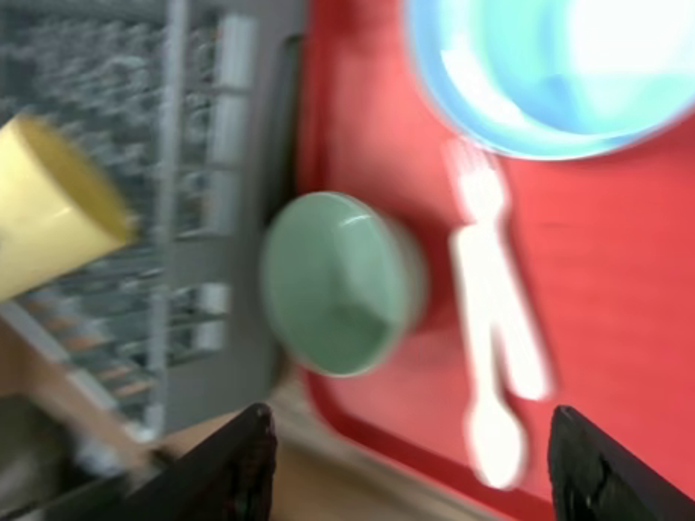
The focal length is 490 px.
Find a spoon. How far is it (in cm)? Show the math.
Location: (494, 432)
Endpoints: (455, 233), (505, 488)
Size in pixels = √((505 − 455)² + (488 − 233)²) = 260 px
Real size ≈ 15.6 cm
Depth = focal length × real size / size in pixels = 490 × 15.6 / 260 = 29.4 cm
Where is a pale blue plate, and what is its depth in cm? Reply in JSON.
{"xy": [568, 62], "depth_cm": 25.4}
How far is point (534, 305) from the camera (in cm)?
28.3
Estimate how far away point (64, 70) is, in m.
0.54
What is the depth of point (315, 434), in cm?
40.6
